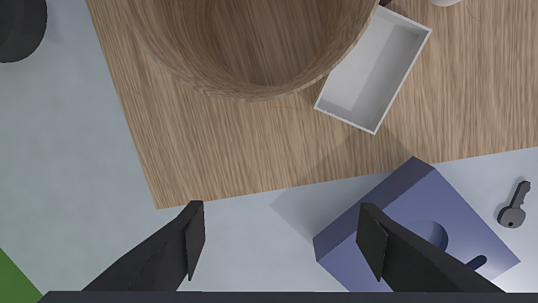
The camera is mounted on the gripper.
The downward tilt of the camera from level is 75 deg.
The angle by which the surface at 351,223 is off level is 90 deg.
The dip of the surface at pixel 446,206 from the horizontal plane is 0 deg.
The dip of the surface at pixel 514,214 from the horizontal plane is 0 deg.
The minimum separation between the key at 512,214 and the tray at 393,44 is 13 cm.
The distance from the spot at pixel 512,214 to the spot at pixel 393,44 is 17 cm.
